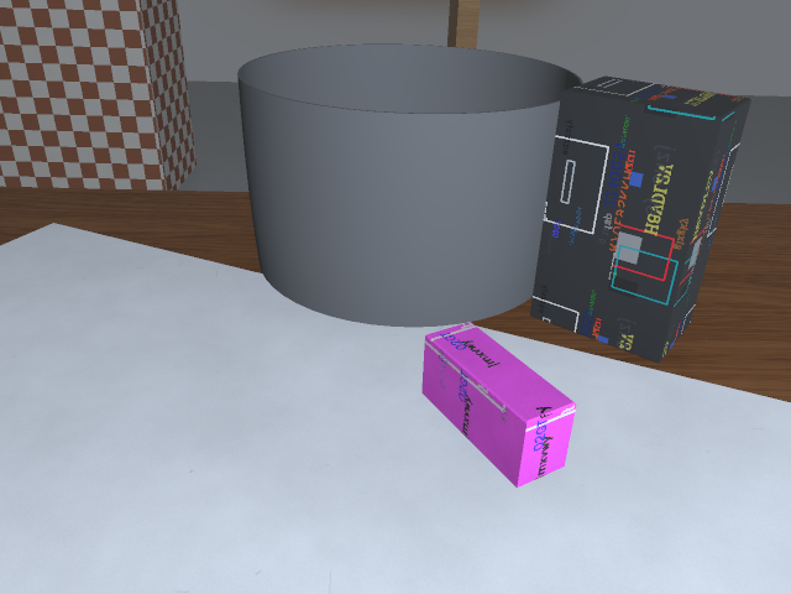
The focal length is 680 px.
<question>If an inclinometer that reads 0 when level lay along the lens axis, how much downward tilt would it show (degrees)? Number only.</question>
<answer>29</answer>
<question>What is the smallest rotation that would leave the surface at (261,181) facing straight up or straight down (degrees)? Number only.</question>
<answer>89</answer>
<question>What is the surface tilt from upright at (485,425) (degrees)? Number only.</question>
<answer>0</answer>
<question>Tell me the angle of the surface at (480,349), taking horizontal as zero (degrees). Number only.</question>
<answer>0</answer>
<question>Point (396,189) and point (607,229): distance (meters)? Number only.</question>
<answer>0.109</answer>
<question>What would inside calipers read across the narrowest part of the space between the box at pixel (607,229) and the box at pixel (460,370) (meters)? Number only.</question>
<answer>0.077</answer>
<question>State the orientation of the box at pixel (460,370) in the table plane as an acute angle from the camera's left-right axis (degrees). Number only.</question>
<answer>59</answer>
